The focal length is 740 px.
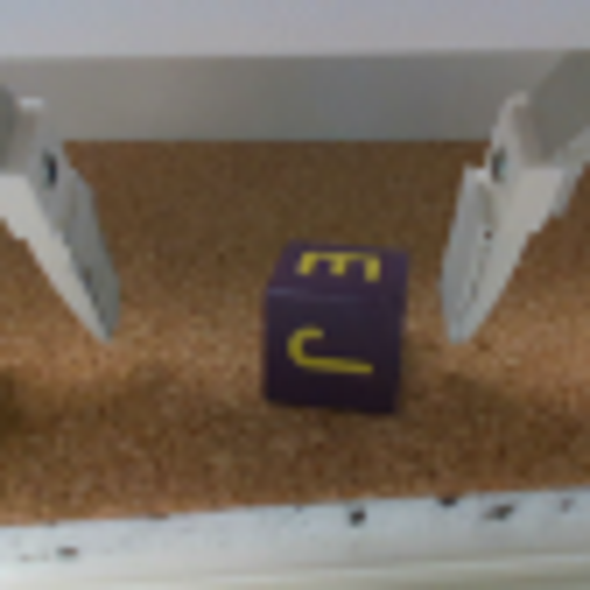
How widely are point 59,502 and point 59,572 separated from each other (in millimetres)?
16

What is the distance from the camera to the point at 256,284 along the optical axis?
268 millimetres

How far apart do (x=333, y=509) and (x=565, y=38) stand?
36.8cm

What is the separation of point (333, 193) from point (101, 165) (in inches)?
4.98

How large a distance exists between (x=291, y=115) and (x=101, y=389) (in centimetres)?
28.1

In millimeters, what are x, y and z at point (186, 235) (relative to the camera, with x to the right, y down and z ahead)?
(-48, -25, 308)

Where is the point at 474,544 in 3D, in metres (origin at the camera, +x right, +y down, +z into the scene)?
(0.041, 0.059, 0.176)

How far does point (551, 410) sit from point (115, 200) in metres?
0.223

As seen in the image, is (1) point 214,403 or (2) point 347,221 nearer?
(1) point 214,403

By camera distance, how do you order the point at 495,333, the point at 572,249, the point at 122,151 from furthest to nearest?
the point at 122,151
the point at 572,249
the point at 495,333

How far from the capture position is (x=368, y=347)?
188 millimetres

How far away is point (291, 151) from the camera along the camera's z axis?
427 mm

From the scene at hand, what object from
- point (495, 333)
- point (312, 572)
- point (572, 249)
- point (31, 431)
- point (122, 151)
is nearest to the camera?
point (312, 572)

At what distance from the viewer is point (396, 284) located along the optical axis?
19.0cm

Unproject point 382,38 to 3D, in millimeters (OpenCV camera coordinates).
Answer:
(47, -150, 431)

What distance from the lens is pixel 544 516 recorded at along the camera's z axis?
18.1 centimetres

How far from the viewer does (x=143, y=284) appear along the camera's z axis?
0.870 feet

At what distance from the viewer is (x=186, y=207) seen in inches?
13.35

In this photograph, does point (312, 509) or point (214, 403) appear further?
point (214, 403)

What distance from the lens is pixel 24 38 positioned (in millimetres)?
415

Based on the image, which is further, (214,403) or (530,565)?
(214,403)

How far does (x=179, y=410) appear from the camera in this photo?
196 mm

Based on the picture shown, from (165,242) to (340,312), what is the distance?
136mm
